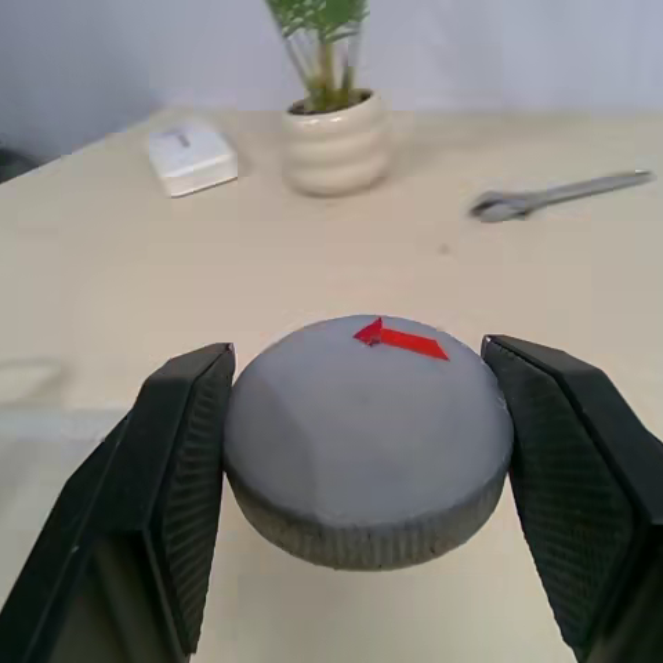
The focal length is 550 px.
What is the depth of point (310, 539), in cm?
7.4
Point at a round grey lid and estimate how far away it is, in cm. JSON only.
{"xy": [366, 439], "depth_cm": 8.1}
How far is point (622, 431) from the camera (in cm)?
6.5
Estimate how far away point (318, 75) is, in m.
0.489
